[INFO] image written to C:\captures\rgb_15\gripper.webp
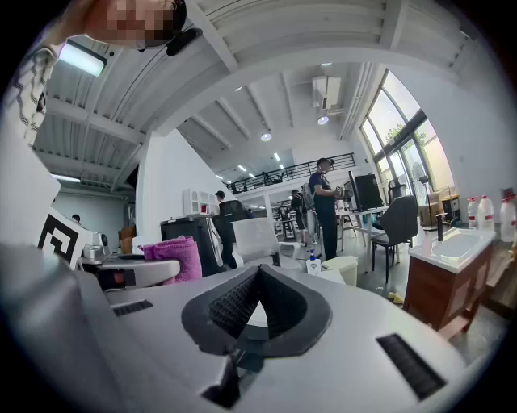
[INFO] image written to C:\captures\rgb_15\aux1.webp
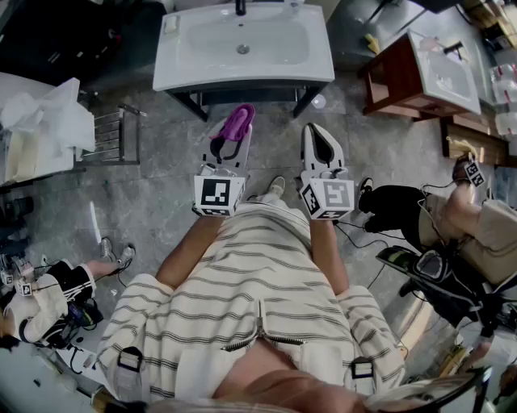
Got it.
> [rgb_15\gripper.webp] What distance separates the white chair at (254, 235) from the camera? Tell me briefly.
The depth is 1.29m.
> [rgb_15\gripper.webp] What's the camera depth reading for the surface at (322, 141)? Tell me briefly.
I'd say 5.53m.
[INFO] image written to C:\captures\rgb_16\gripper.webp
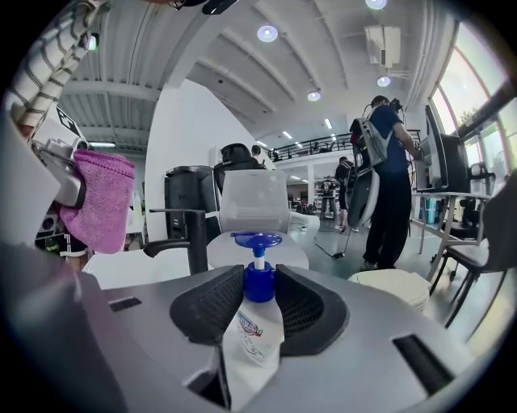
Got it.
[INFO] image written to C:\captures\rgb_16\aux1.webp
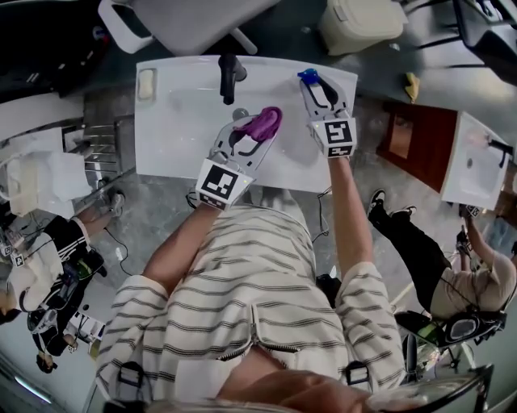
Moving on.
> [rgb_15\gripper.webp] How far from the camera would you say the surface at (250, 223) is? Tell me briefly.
Roughly 1.34m from the viewpoint.
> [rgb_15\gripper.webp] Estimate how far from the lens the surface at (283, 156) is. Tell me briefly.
The surface at (283, 156) sits about 6.98m away.
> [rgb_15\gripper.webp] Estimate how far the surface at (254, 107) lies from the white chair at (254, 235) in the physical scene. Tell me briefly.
Somewhere around 5.86m.
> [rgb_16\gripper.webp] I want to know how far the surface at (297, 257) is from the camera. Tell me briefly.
Somewhere near 0.48m.
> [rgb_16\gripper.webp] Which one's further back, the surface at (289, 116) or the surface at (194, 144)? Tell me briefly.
It would be the surface at (289, 116).
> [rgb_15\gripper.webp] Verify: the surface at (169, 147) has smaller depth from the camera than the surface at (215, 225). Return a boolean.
false
